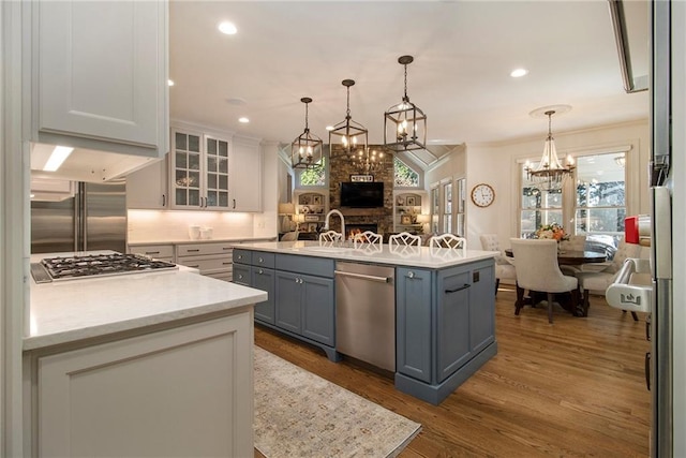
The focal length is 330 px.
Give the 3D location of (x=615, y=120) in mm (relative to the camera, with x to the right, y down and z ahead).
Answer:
(3935, -1562, 4793)

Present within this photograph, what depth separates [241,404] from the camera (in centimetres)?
113

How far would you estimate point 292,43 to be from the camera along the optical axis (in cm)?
274

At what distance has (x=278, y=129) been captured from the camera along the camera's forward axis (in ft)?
17.2

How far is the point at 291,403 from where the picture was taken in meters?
2.07

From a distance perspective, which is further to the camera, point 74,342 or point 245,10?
point 245,10

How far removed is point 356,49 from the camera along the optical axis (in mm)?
2834

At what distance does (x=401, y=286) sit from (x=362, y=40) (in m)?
1.98

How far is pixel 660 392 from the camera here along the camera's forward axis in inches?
23.3

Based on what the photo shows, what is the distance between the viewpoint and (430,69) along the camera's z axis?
319 cm

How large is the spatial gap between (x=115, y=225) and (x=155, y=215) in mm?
1177

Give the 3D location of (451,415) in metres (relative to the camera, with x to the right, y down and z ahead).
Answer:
(0.64, 1.10, 1.96)

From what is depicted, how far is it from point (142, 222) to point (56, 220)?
1479mm

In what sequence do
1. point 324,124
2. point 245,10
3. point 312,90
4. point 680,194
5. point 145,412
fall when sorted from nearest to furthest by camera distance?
point 680,194 → point 145,412 → point 245,10 → point 312,90 → point 324,124

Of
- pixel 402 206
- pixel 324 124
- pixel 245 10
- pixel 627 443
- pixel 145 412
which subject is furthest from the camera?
pixel 402 206

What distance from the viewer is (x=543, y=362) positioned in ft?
8.82

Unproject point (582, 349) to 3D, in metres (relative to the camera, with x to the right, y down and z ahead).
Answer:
(2.13, 1.07, 2.95)

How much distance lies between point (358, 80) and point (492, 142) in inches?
149

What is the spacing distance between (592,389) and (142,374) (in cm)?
269

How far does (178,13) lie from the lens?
7.64 ft

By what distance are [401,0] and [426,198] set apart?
9.62 meters

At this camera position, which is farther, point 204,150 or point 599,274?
point 204,150

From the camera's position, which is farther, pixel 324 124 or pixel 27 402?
pixel 324 124
